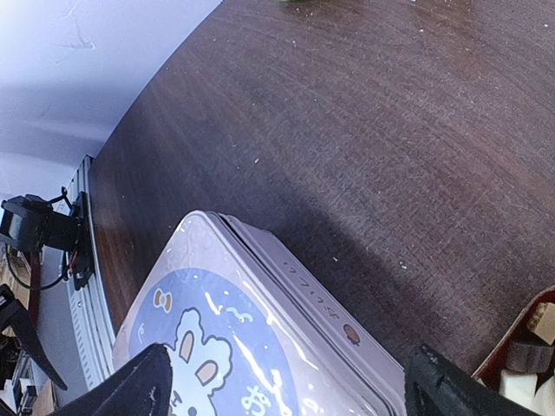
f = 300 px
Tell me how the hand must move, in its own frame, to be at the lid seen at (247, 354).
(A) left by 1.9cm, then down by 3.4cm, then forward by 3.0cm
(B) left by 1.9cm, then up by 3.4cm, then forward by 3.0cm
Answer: A
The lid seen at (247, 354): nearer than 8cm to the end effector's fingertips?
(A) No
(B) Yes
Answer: B
